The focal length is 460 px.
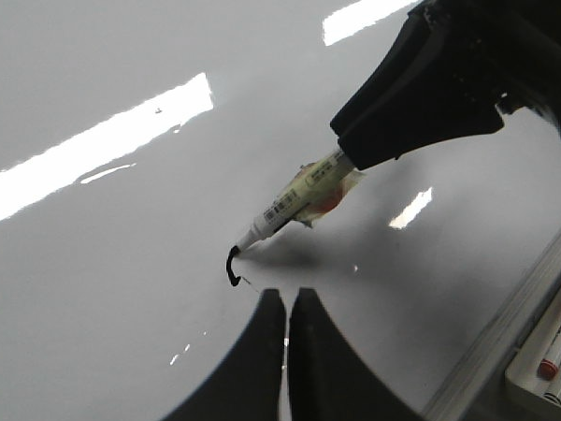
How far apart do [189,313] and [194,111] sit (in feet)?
0.424

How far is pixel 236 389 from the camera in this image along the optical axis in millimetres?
71

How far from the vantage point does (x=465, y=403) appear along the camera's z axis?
11.00 inches

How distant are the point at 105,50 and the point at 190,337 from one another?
18.6cm

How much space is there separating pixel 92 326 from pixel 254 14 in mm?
251

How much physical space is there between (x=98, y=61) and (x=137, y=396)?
0.648ft

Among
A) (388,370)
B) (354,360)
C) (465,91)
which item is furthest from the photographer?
(388,370)

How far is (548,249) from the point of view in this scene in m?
0.360

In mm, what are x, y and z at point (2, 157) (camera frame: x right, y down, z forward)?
(-147, -28, 248)

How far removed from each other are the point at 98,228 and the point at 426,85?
0.180 meters

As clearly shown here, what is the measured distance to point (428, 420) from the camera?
26.8 centimetres

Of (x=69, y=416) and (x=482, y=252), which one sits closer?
(x=69, y=416)

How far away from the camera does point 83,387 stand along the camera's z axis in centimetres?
21.8

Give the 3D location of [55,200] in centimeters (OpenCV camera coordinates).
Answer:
(-11.9, -0.5, 24.8)

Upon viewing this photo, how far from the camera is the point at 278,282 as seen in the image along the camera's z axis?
0.892ft

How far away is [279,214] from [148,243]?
74 millimetres

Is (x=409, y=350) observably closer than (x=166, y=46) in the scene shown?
Yes

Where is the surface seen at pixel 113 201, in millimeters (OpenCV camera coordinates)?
(-92, -5, 258)

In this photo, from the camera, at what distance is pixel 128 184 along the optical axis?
264 mm

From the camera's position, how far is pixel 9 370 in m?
0.212

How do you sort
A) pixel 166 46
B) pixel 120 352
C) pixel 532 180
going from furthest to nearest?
1. pixel 532 180
2. pixel 166 46
3. pixel 120 352

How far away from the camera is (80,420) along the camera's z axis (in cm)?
21.3
